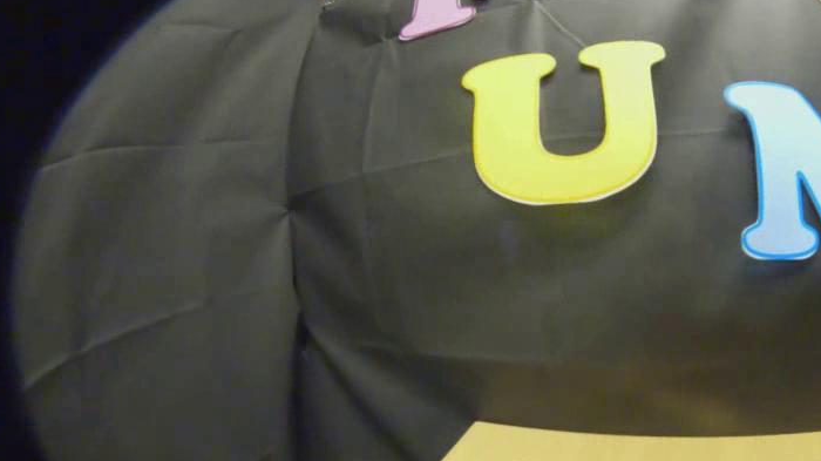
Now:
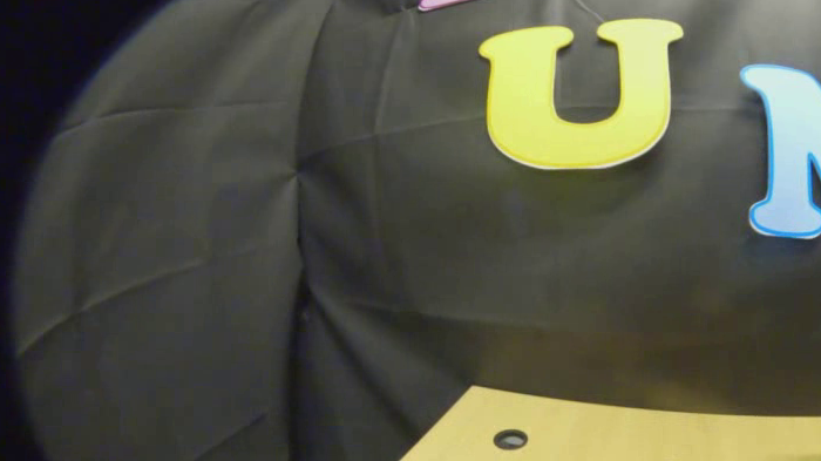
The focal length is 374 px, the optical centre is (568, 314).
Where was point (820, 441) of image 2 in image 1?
out of view
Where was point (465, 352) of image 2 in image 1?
[467, 389]
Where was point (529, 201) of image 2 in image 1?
[521, 236]
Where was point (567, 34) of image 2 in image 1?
[549, 61]
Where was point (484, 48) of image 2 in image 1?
[467, 80]
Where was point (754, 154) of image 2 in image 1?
[743, 176]
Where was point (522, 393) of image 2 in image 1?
[526, 427]
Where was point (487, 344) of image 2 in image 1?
[489, 380]
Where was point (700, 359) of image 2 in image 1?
[702, 385]
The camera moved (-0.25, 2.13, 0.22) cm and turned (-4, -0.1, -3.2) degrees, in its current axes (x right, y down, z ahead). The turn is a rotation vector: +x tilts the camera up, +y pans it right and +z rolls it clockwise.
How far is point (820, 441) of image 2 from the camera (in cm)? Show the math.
In image 1: out of view, so can't triangulate
Estimated depth: about 55.2 cm
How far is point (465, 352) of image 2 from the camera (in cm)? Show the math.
In image 1: (467, 389)
Lens distortion: too large to triangulate
Estimated depth: about 74.8 cm
